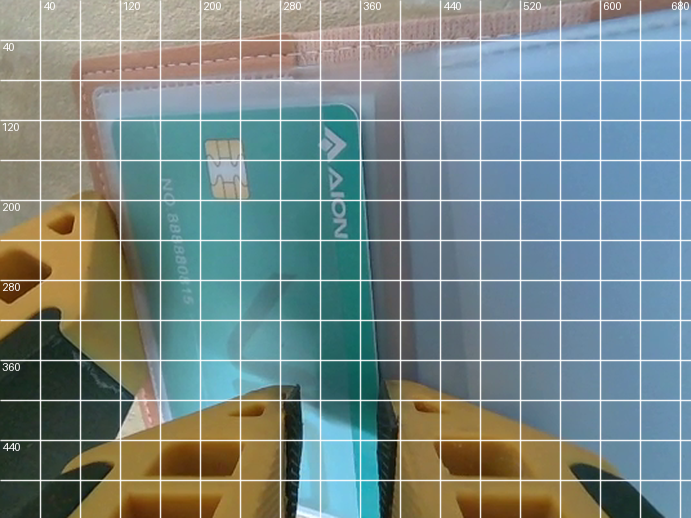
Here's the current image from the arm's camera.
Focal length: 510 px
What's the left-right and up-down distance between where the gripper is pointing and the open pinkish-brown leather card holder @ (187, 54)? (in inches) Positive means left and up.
[+1.2, +2.3]

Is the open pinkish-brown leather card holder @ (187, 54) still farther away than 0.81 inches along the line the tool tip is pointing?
Yes.

